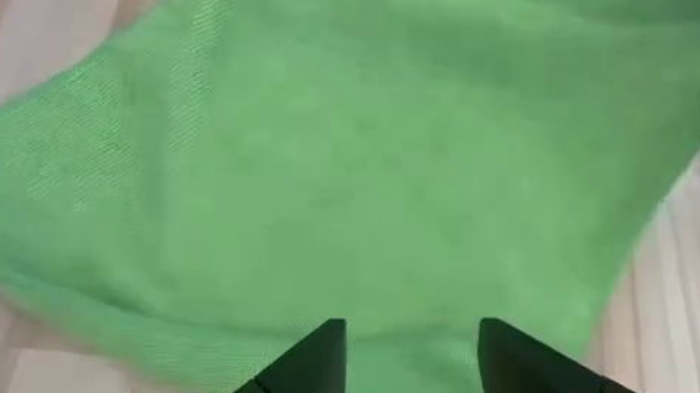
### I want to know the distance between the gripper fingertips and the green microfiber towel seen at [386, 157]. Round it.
Around 17 centimeters, I'd say.

